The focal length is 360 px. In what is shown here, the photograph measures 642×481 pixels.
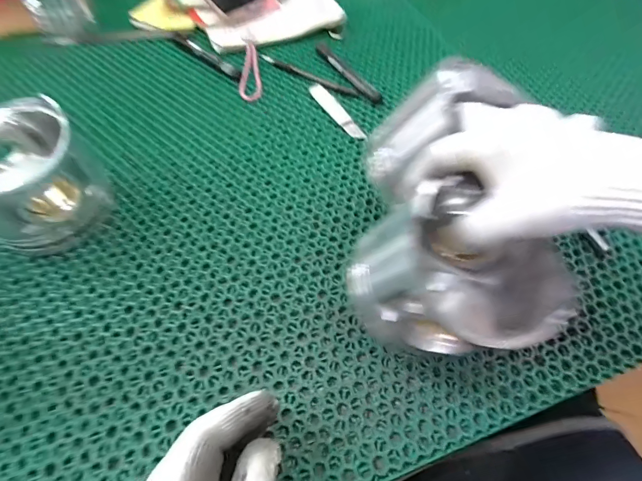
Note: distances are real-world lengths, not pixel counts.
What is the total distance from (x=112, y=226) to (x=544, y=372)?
1.364ft

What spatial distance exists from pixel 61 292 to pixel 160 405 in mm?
142

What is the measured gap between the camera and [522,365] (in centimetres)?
29.8

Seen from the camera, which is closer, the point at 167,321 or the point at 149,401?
the point at 149,401

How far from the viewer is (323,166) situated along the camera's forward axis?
0.414 m

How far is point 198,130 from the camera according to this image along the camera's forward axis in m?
0.443

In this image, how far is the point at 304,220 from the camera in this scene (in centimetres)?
37.2

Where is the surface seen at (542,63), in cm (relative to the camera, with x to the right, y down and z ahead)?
(53.7, -43.1, 87.9)

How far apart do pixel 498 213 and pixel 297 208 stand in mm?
212

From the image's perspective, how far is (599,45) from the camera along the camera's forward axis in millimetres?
769

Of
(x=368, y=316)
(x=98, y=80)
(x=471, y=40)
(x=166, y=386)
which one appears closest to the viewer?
(x=368, y=316)

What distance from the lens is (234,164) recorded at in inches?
16.22

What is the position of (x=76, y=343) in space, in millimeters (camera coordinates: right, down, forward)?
(-202, 85, 299)

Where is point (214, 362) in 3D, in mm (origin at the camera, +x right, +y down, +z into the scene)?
(-87, 100, 295)

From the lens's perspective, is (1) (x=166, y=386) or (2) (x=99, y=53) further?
(2) (x=99, y=53)

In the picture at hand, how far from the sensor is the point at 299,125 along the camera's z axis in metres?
0.448

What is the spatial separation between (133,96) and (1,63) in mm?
200

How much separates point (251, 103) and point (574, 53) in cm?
78.7

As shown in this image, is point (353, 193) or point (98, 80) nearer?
point (353, 193)

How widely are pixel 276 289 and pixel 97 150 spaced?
276 mm

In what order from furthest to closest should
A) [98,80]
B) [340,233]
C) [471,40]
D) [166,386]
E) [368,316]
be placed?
[471,40]
[98,80]
[340,233]
[166,386]
[368,316]

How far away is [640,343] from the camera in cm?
30.9

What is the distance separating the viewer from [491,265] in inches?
10.65
